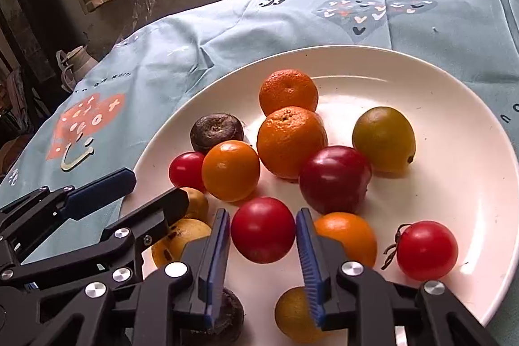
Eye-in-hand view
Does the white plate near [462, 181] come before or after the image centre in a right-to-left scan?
before
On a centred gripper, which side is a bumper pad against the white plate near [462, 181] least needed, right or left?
left
